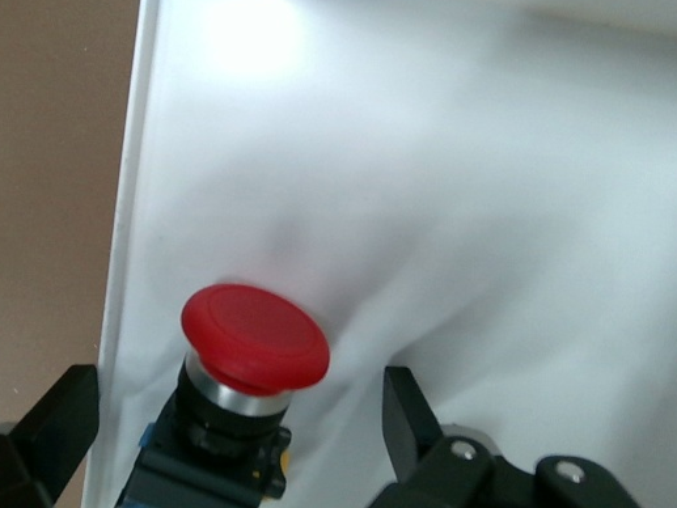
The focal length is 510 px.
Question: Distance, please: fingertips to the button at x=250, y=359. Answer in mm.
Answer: I'd put it at 54 mm.

